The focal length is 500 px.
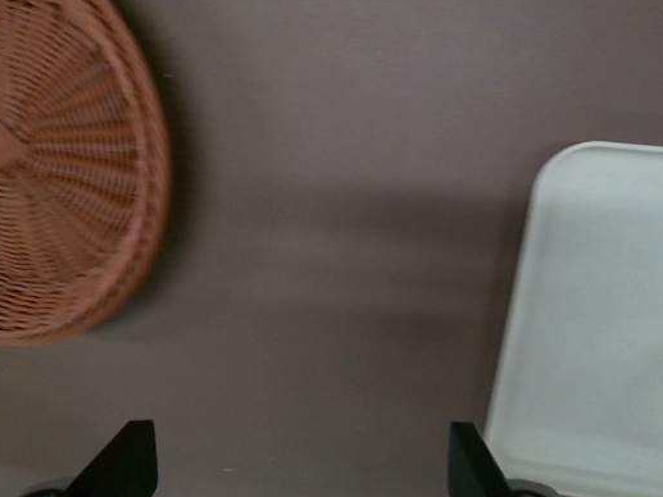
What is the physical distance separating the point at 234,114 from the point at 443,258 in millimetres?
180

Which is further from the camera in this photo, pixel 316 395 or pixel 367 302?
pixel 316 395

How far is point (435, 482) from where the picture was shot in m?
0.40

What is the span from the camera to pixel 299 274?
37.9 cm

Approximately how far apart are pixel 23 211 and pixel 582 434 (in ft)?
1.52

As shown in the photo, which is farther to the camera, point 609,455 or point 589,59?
point 609,455

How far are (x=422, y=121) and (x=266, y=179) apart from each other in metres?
0.12

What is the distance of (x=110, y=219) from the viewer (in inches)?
14.83

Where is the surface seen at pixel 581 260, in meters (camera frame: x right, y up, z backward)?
(0.171, -0.008, -0.334)

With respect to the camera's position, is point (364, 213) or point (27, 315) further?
point (27, 315)

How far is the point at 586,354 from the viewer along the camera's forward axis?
350 millimetres

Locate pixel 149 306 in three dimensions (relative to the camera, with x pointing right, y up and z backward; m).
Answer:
(-0.150, -0.048, -0.412)

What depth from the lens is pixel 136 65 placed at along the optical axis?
30.6 cm

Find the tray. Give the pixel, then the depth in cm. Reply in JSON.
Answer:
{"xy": [623, 302], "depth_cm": 33.6}

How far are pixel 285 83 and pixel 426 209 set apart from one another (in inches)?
5.09

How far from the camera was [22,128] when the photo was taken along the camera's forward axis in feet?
1.23

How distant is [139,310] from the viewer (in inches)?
16.35

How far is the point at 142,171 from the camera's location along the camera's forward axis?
1.055 feet

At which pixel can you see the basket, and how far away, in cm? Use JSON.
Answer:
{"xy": [32, 147], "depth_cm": 37.7}
